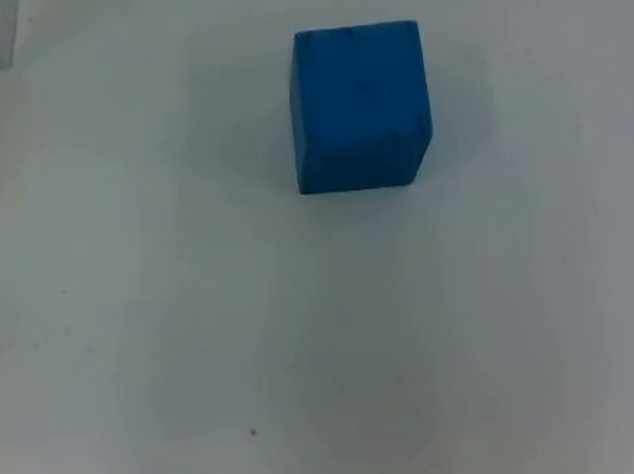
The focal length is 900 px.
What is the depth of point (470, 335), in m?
0.37
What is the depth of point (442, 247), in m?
0.38
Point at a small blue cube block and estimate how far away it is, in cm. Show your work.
Pixel: (362, 104)
Opposite edges: (353, 27), (368, 189)
Size in the image = √((368 − 353)² + (189 − 27)²) = 163 px
Actual size ≈ 6.7 cm
Distance from the camera = focal length × actual size ÷ size in the image = 900 × 6.7 ÷ 163 = 37.0 cm
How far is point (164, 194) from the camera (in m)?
0.40
